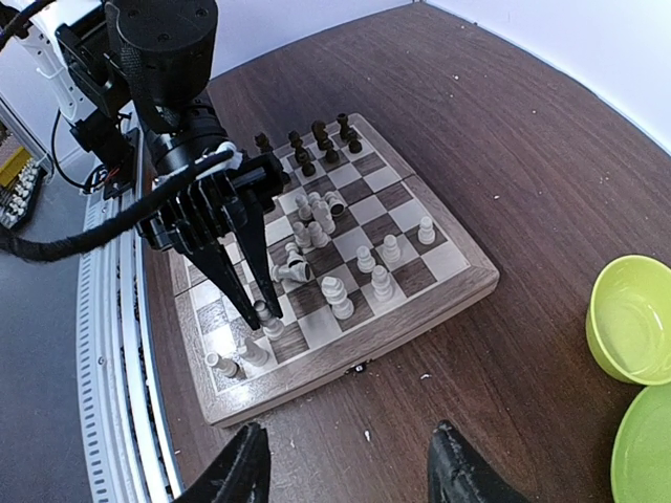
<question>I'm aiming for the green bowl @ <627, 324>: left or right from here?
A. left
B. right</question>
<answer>B. right</answer>
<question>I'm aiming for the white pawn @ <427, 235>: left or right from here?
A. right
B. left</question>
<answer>A. right</answer>
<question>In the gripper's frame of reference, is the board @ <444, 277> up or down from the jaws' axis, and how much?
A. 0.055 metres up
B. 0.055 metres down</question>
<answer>B. 0.055 metres down</answer>
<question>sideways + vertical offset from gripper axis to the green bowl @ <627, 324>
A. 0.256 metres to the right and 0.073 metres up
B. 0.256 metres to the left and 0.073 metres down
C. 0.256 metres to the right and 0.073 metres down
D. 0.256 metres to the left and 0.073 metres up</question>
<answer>C. 0.256 metres to the right and 0.073 metres down</answer>
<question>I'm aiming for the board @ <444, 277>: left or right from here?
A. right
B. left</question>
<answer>A. right</answer>
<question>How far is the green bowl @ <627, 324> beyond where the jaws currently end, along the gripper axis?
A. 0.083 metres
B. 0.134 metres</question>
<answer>B. 0.134 metres</answer>
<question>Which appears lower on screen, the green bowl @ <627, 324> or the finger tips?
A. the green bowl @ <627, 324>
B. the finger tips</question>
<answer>B. the finger tips</answer>
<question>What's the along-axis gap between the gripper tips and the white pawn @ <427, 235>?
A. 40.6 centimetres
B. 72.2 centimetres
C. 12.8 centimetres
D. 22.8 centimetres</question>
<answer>D. 22.8 centimetres</answer>
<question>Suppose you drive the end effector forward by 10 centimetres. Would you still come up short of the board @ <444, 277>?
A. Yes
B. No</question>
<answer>A. Yes</answer>
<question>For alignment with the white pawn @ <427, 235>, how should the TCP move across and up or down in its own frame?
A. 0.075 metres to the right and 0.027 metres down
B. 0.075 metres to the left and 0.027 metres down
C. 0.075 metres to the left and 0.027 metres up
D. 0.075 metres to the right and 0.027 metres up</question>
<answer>A. 0.075 metres to the right and 0.027 metres down</answer>
